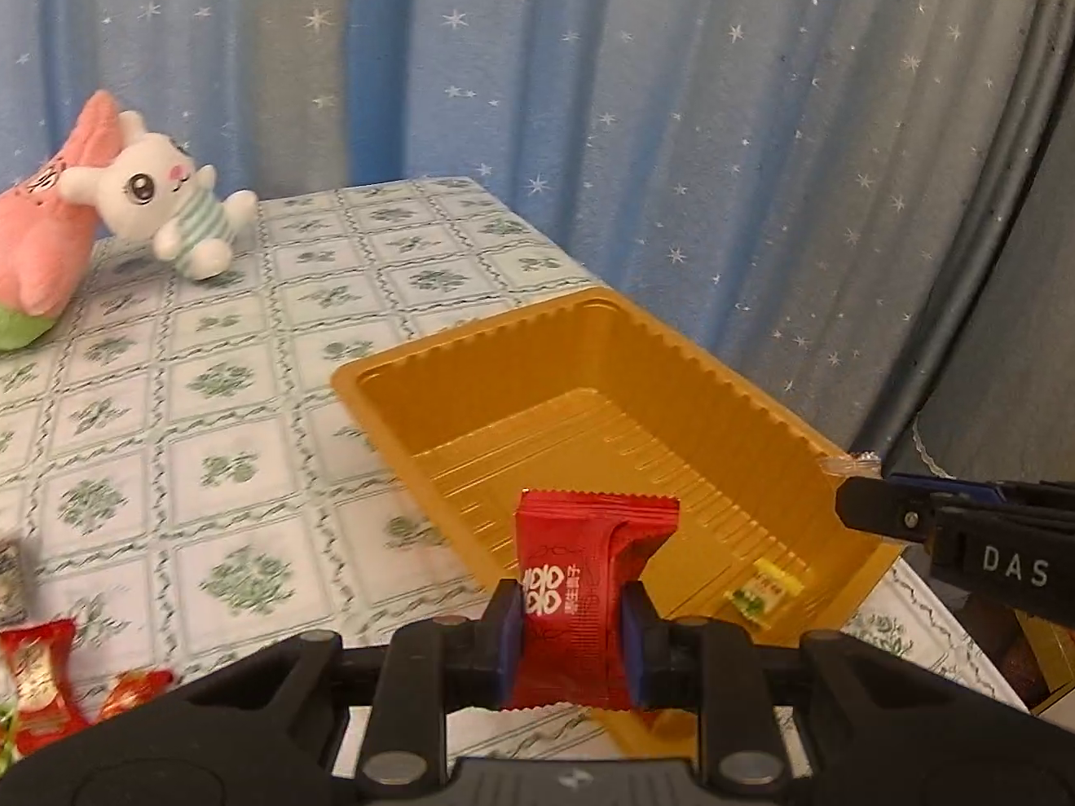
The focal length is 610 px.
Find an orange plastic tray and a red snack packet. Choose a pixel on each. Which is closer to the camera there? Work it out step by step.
Orange plastic tray: pixel (570, 392), depth ≈ 42.6 cm
Red snack packet: pixel (579, 543), depth ≈ 14.2 cm
Comparison: 14.2 < 42.6
Answer: red snack packet
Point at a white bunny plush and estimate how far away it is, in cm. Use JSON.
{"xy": [149, 193], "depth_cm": 38.8}
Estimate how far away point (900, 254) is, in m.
1.003
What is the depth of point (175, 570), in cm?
27.0
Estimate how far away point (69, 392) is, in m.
0.343
